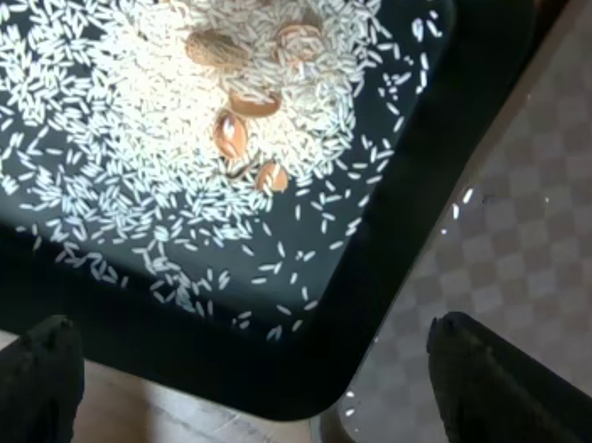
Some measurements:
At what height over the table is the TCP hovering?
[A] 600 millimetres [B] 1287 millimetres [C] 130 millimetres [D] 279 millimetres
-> C
